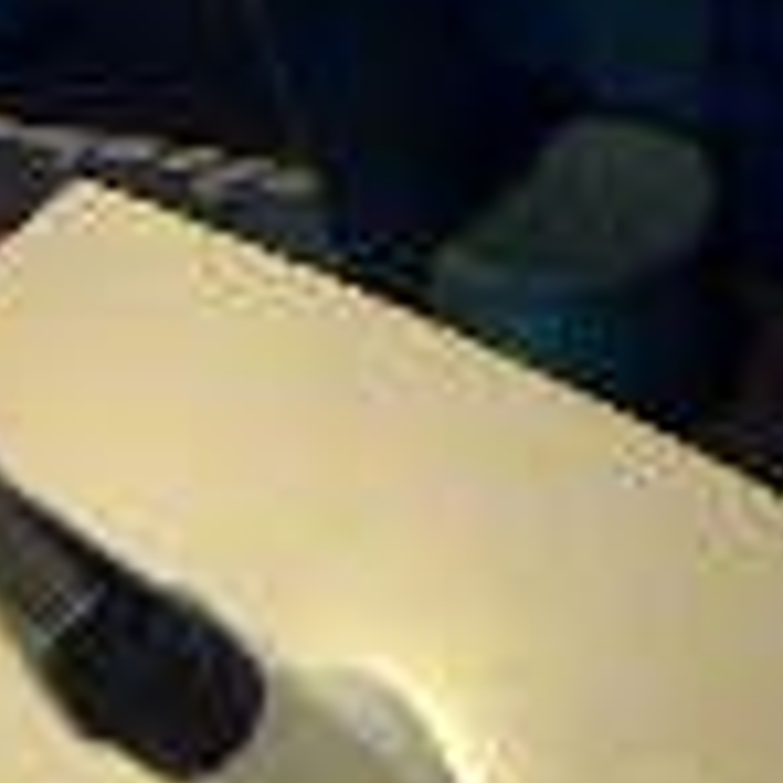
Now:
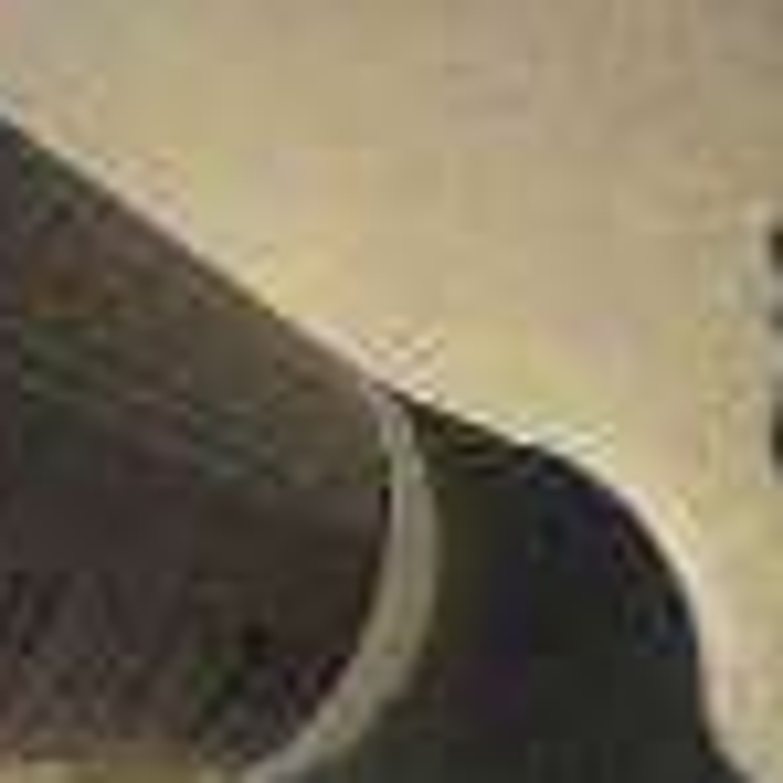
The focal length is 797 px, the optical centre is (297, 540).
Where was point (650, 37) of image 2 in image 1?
[604, 674]
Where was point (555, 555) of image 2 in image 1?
out of view
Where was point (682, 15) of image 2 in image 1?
[620, 668]
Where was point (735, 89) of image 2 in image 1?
[630, 714]
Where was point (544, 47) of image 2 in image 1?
[559, 659]
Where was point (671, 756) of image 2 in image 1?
out of view
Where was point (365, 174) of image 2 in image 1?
[466, 690]
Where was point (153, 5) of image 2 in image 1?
[340, 487]
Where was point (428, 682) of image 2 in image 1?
out of view
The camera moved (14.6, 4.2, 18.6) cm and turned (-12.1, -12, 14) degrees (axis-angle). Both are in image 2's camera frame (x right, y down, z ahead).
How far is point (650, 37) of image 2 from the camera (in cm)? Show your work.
Match in image 1: (604, 674)
Lens distortion: too large to triangulate
Depth by eye ≈ 12.8 cm
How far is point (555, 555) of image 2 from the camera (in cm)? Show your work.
Match in image 1: out of view, so can't triangulate
Depth by eye ≈ 11.9 cm
